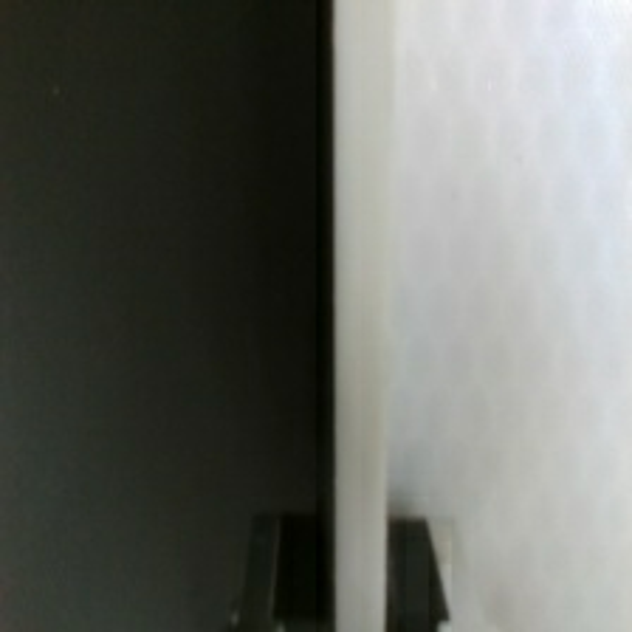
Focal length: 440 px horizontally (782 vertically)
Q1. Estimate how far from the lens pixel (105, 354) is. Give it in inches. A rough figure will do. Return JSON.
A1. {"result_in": 4}

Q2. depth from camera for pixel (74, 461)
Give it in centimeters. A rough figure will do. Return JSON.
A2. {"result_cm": 10}

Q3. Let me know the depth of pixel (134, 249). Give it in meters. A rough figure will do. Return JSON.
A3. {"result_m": 0.09}

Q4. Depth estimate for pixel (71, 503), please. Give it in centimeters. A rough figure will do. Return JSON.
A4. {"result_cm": 10}

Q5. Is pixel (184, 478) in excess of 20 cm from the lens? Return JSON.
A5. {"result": false}

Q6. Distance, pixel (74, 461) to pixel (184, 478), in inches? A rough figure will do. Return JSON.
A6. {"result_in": 1}

